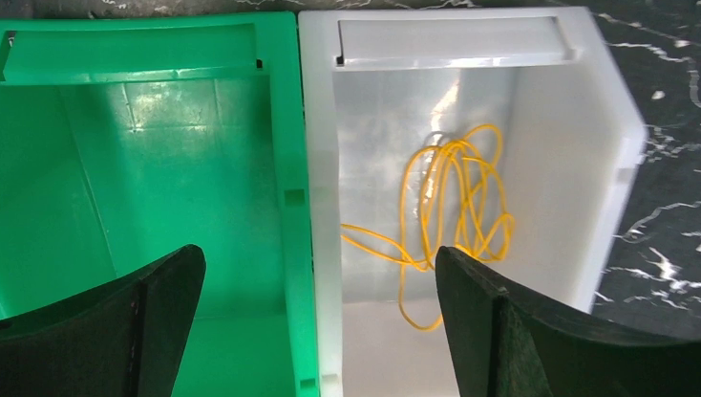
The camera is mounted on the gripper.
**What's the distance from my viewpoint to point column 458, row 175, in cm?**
roughly 23.1 cm

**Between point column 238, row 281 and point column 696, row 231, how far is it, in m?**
roughly 0.299 m

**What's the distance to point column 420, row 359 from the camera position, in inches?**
roughly 8.9 in

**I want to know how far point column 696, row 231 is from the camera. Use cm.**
roughly 27.8 cm

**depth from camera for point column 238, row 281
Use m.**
roughly 0.243 m

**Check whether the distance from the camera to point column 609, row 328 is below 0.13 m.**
yes

